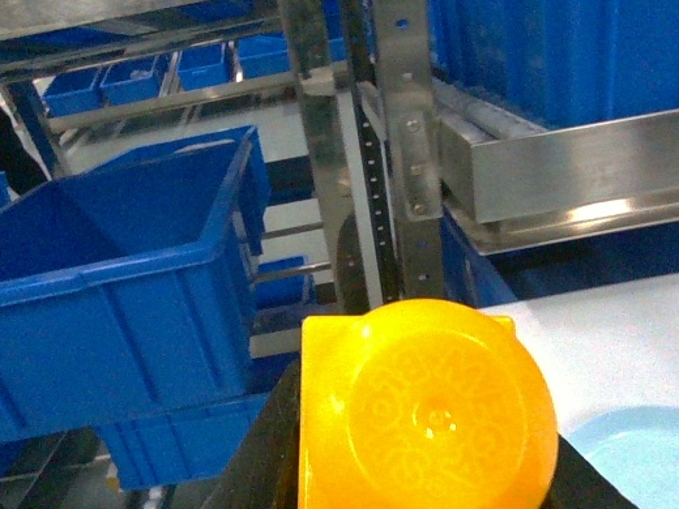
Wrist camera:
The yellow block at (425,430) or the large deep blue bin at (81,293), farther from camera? The large deep blue bin.
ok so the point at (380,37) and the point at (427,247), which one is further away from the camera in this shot The point at (427,247).
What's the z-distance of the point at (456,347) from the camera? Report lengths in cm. Approximately 7cm.
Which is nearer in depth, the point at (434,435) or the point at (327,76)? The point at (434,435).
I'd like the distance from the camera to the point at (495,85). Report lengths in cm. Approximately 59cm.
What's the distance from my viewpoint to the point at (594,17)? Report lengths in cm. Approximately 39cm.
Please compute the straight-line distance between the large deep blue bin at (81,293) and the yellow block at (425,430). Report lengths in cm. Approximately 43cm.
